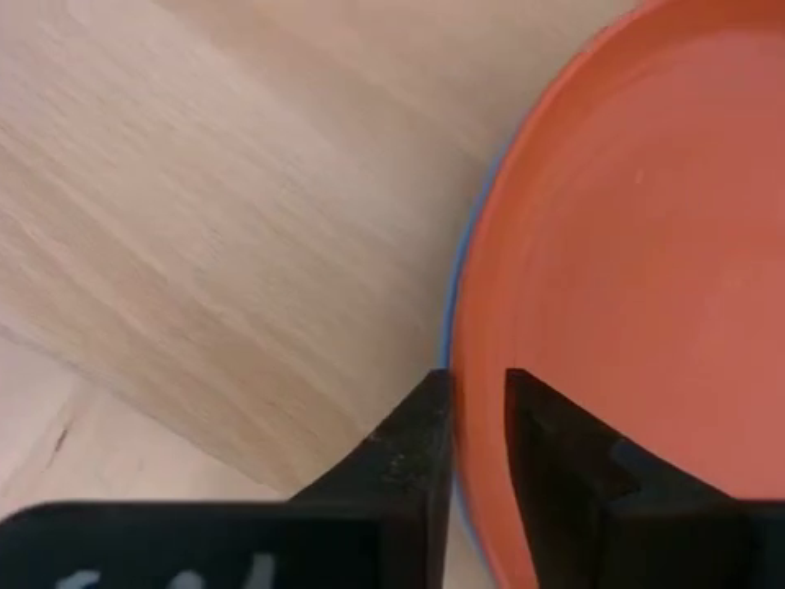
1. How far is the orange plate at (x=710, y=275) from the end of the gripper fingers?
0.084 m
